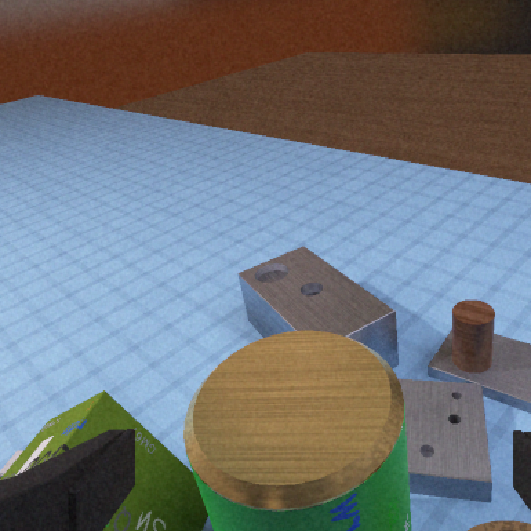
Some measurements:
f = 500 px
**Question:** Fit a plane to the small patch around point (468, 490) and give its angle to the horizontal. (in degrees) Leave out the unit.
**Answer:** 90

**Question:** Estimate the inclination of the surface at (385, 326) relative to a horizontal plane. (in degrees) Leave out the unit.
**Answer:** 89

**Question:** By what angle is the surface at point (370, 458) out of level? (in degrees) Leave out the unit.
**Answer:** 44

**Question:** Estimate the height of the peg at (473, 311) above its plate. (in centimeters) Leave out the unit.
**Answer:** 4

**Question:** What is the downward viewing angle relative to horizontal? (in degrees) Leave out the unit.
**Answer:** 31

